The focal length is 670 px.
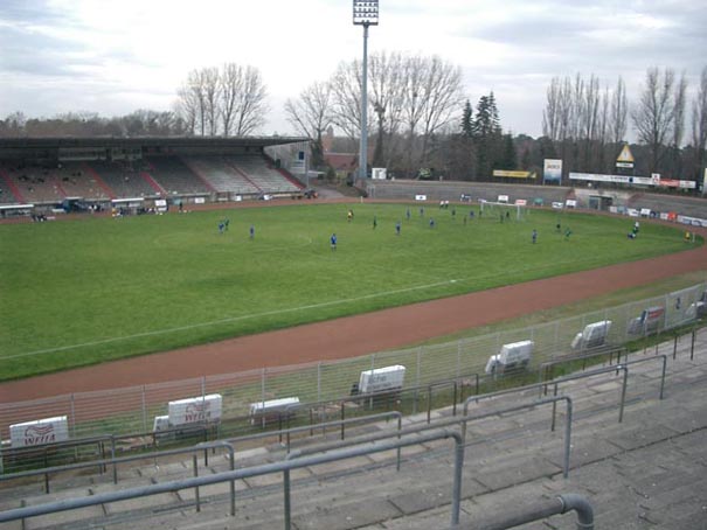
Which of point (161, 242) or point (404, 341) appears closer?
point (404, 341)

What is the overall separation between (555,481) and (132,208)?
64.3 meters

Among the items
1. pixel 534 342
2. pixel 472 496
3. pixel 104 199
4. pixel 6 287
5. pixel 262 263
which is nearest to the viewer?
pixel 472 496

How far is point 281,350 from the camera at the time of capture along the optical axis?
2317 cm

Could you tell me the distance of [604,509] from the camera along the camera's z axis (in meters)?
7.52

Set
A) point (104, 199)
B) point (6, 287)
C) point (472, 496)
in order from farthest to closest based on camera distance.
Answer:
point (104, 199) → point (6, 287) → point (472, 496)

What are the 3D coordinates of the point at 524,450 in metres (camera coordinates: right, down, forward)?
(2.40, 2.60, 9.40)

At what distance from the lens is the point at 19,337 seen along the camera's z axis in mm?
24172

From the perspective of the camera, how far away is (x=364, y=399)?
16.5 meters

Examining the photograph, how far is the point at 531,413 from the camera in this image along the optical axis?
1225cm

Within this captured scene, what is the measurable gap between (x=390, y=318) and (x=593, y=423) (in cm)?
1753

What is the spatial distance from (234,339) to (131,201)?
50.6 meters

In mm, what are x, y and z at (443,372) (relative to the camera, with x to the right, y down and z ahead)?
(2490, 2992, 18500)

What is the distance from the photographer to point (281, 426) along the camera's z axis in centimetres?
1479

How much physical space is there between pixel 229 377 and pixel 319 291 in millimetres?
14397

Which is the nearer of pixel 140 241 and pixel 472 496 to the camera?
pixel 472 496

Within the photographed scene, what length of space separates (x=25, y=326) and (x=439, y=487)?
878 inches

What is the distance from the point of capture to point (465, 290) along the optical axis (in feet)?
108

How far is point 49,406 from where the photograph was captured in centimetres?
1741

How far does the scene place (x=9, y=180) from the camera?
6706cm

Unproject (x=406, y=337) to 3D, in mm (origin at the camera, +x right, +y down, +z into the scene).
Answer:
(1963, 2727, 24953)

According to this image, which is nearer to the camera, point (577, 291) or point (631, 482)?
point (631, 482)

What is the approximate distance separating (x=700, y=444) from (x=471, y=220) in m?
54.6
